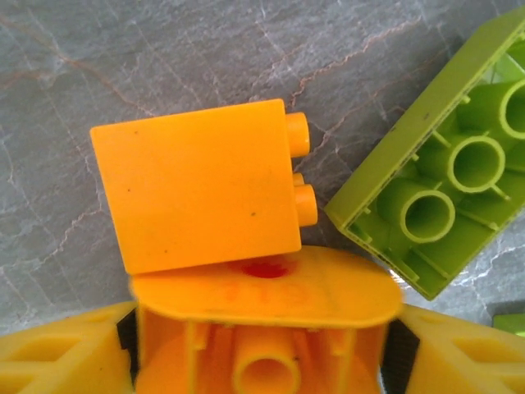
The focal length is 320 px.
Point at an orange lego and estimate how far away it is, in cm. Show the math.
Position in the image: (190, 178)
Endpoints: (108, 201), (295, 174)
Size in the image = √((295 - 108)² + (201 - 174)²) = 189 px
Real size ≈ 3.9 cm
Depth = focal length × real size / size in the image = 320 × 3.9 / 189 = 6.6 cm
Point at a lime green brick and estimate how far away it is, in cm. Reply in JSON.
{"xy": [440, 186], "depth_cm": 7.9}
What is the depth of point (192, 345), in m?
0.06
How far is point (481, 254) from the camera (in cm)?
10.3
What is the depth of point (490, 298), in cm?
10.7
